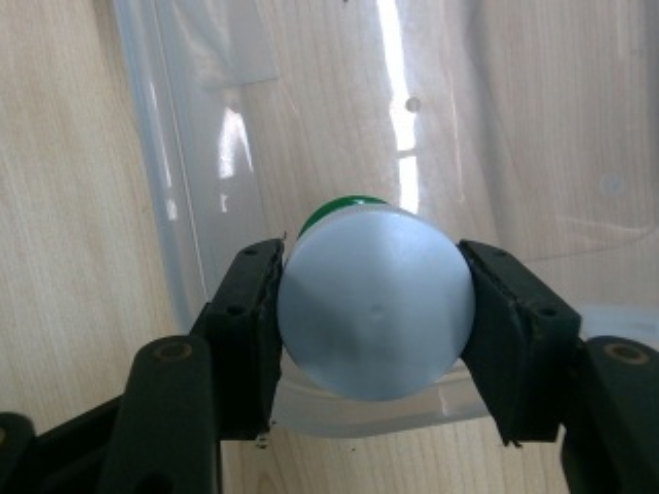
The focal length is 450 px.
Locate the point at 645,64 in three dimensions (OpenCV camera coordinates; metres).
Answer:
(0.130, -0.075, 0.183)

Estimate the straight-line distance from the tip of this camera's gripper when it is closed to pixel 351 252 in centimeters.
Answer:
3.1

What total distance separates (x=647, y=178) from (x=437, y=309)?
162 mm

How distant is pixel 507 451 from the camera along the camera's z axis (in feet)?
0.666

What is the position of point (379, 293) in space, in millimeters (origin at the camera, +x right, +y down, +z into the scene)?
(9, 8, 82)

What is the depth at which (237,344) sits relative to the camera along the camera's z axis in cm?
7.1

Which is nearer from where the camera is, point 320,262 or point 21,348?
point 320,262

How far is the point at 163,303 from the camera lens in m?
0.192

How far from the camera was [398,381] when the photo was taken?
0.083 meters

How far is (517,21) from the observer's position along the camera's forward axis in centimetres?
17.9

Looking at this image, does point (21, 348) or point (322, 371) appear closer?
point (322, 371)

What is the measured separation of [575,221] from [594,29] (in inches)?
3.07

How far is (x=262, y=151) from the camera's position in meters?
0.183

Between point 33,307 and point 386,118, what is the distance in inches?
6.68

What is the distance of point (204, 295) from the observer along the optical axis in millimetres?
192

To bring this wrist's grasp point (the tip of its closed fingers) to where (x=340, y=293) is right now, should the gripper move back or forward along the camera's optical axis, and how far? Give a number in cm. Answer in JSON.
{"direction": "back", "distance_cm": 3.0}

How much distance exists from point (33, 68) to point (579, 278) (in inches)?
9.59

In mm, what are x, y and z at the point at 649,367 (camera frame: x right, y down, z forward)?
(45, 17, 63)

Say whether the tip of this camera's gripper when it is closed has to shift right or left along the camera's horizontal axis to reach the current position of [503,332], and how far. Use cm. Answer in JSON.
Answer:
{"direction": "right", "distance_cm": 2.0}

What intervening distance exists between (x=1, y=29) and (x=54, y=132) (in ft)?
0.143

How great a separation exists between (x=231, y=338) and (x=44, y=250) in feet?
0.519

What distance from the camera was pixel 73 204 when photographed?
0.186 metres

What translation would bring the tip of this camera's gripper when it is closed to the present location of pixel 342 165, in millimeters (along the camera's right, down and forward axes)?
(-4, -40, 72)

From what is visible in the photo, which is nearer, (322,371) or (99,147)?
(322,371)

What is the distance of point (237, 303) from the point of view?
0.074 meters
